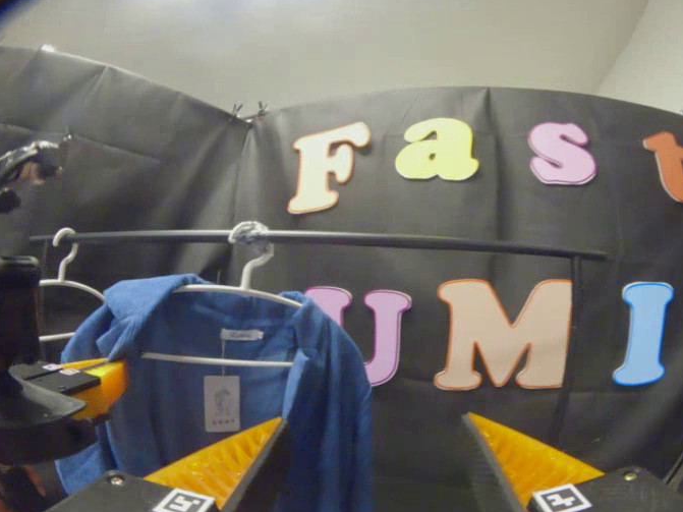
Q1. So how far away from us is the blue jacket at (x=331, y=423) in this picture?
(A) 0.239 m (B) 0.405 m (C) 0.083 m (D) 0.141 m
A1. B

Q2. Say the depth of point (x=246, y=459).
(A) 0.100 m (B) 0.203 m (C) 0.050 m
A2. A

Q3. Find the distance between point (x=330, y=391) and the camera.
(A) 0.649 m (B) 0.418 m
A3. B

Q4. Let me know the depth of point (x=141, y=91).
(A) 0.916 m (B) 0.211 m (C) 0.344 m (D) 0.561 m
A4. A

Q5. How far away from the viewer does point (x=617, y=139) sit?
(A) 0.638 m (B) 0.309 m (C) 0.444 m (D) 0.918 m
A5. A

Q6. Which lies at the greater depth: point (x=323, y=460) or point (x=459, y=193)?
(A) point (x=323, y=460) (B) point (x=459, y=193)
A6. B

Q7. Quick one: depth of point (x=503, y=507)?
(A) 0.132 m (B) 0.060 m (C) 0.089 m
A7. B

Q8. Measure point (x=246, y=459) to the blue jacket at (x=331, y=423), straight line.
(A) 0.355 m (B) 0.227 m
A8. A

